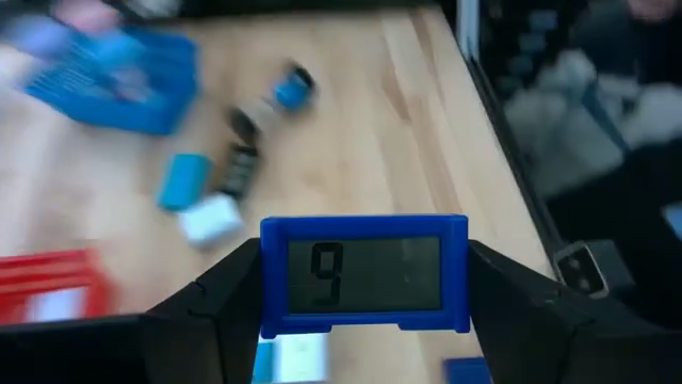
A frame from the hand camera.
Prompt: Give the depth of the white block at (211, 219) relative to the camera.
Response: 31.9 cm.

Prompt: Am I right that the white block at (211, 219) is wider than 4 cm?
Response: Yes.

